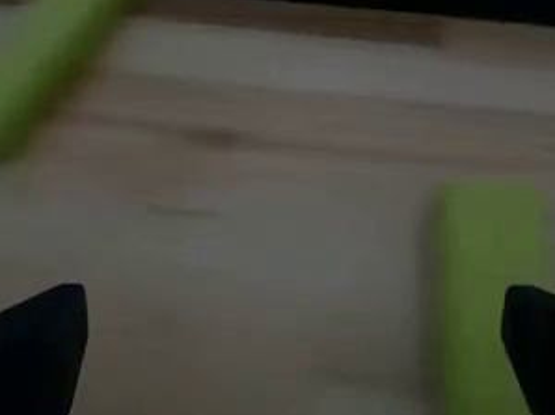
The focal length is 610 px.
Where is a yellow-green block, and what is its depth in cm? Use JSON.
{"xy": [10, 92], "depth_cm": 18.0}
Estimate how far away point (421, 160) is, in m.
0.173
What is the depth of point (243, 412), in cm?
13.7
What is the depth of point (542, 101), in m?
0.182
